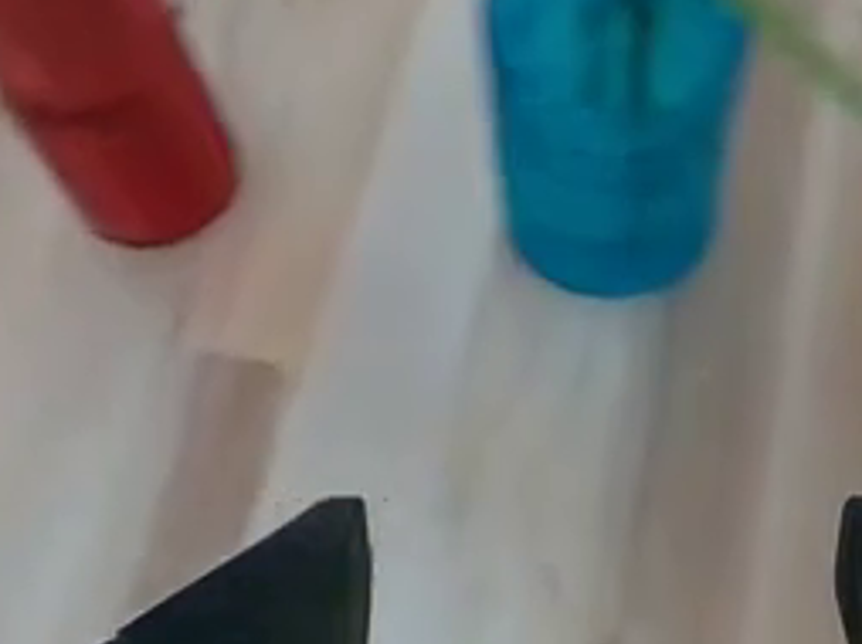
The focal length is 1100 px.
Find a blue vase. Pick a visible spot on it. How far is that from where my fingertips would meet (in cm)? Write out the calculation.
Where the fingertips would meet: pixel (604, 555), depth ≈ 11.0 cm
Blue vase: pixel (615, 35), depth ≈ 23.7 cm
Forward = object depth - fingertip depth = 23.7 - 11.0 = 12.7 cm
Right of the fingertips ≈ 1.4 cm
Down from the fingertips ≈ -9.0 cm
Straight-line distance = sqrt(forward^2 + right^2 + down^2) = sqrt(12.7^2 + 1.4^2 + (-9.0)^2) = 15.6 cm
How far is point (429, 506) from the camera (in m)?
0.289
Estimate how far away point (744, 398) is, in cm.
29.7
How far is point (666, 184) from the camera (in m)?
0.272
